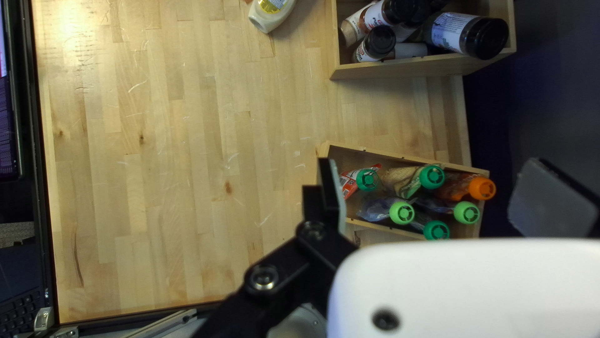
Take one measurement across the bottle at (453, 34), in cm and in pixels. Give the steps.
Real size ≈ 12.9 cm
Edges: (423, 30), (506, 41)
Size in pixels = √((506 − 423)² + (41 − 30)²) = 84 px
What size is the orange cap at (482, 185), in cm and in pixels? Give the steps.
Real size ≈ 3.2 cm
Edges: (478, 199), (486, 177)
Size in pixels = √((486 − 478)² + (199 − 177)²) = 23 px
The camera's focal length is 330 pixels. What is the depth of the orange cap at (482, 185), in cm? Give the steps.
Depth = focal length × real size / size in pixels = 330 × 3.2 / 23 = 45.9 cm
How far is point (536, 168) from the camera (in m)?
0.141
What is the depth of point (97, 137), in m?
0.572
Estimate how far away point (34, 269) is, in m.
0.562
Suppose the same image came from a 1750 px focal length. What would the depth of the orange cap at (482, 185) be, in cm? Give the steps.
Depth = focal length × real size / size in pixels = 1750 × 3.2 / 23 = 243.5 cm
